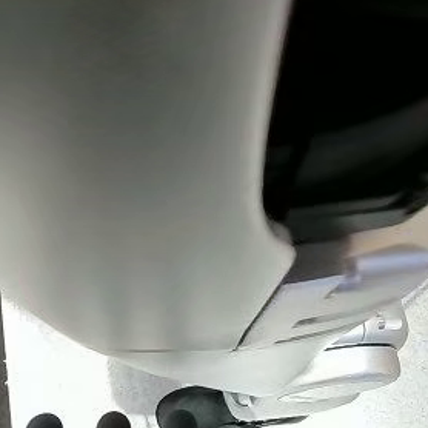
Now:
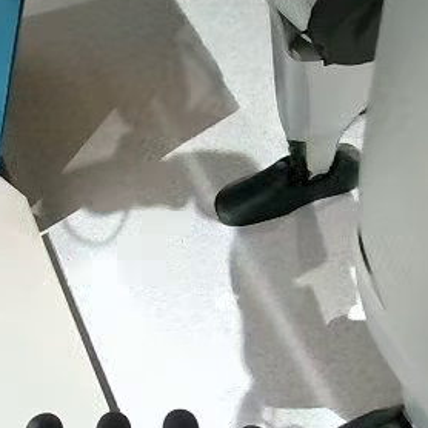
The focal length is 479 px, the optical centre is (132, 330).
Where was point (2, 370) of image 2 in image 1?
out of view
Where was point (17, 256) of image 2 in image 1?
out of view
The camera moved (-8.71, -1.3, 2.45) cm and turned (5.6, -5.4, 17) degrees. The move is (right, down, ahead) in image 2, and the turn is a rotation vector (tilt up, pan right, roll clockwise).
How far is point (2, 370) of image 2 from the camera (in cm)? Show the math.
In image 1: out of view, so can't triangulate
Estimated depth ≈ 39.4 cm
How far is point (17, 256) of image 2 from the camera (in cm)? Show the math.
In image 1: out of view, so can't triangulate
Estimated depth ≈ 53.7 cm
